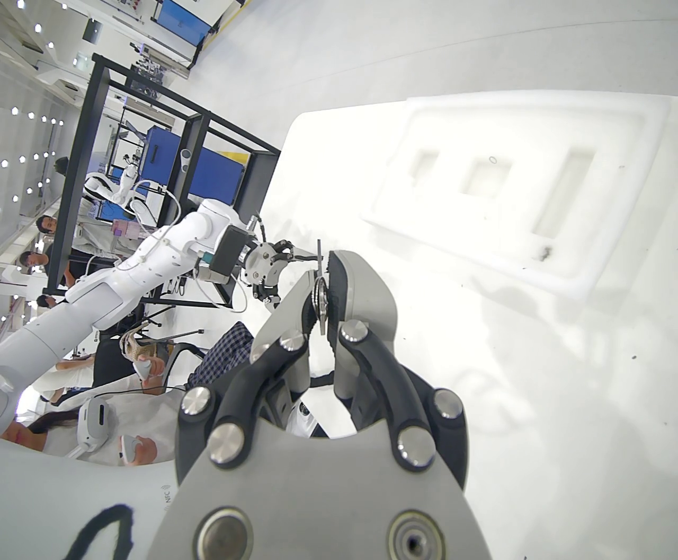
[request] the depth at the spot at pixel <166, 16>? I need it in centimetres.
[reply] Around 342.6 centimetres
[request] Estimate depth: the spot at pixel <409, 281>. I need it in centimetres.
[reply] Around 38.7 centimetres
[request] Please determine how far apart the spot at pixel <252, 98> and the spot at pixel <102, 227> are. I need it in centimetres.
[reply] Around 213.9 centimetres
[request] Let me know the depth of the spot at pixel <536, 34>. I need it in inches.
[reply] Around 30.7 inches
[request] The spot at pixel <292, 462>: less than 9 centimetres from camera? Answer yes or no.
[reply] Yes
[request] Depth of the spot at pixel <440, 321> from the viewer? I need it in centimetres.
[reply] Around 34.5 centimetres
